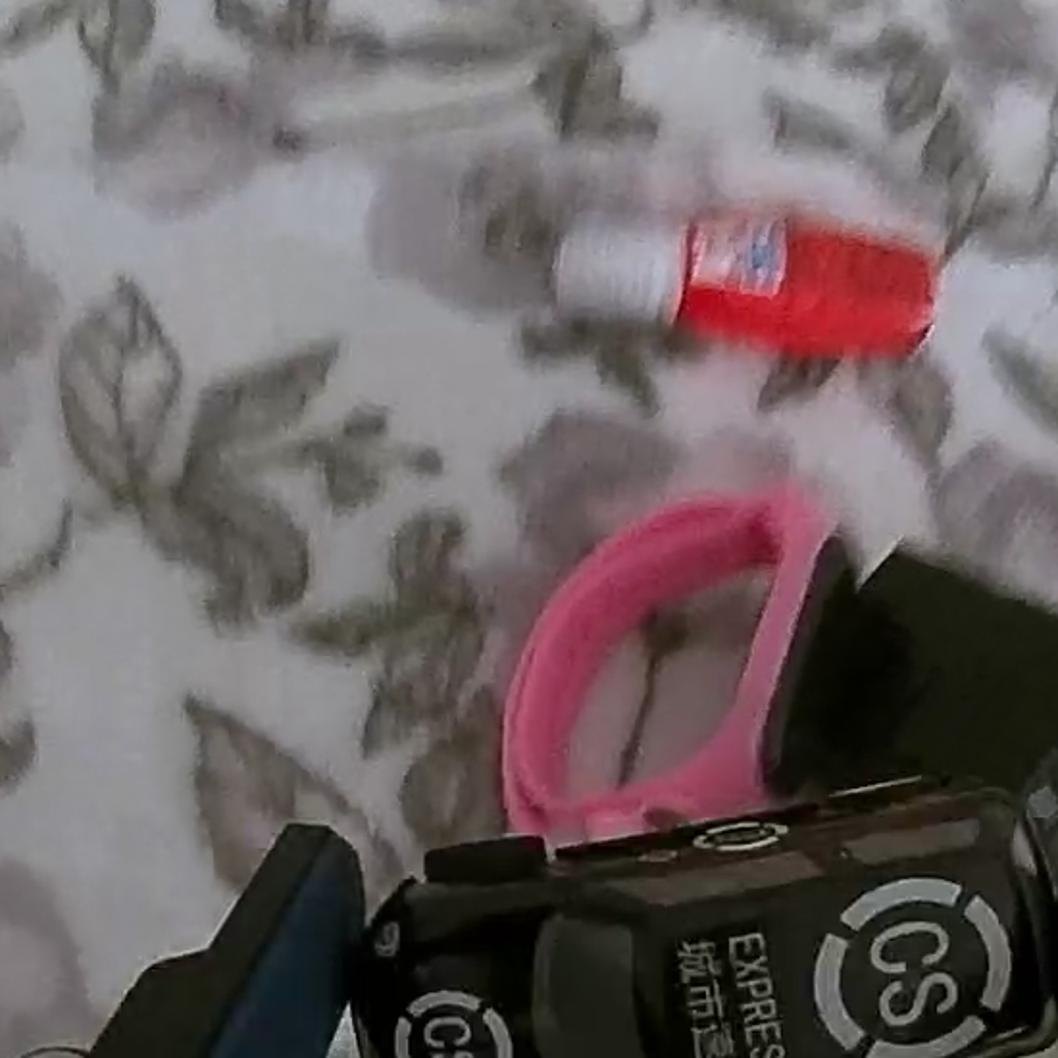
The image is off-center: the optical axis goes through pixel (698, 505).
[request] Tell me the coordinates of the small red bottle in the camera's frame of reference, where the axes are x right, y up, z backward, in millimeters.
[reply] (10, 50, -221)
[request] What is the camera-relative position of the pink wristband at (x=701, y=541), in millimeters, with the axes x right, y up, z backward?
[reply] (0, 0, -193)
